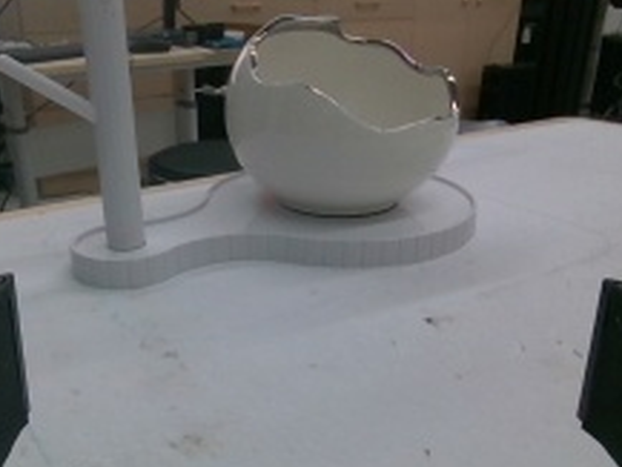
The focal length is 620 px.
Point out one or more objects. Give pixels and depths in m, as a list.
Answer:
- bowl (342, 121): 0.320 m

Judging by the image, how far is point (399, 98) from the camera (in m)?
0.409

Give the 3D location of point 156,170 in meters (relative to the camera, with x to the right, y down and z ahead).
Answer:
(-0.319, -0.129, 1.260)

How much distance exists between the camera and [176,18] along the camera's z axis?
2028 millimetres

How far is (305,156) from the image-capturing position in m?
0.331

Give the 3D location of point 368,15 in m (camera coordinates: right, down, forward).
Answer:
(0.233, -0.919, 2.737)

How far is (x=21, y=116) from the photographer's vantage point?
160.3cm

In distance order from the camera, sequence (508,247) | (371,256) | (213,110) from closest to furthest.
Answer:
(371,256) < (508,247) < (213,110)

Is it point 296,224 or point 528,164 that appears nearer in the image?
point 296,224

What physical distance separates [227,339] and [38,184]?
169.6cm

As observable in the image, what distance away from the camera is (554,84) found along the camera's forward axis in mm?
1811

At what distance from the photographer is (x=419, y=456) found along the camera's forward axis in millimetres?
196

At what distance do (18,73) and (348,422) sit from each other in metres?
0.203

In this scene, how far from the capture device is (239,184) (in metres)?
0.426

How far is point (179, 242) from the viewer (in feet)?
1.063

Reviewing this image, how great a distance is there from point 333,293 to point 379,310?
0.026 m

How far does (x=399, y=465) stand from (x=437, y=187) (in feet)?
0.857

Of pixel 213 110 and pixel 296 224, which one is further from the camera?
pixel 213 110
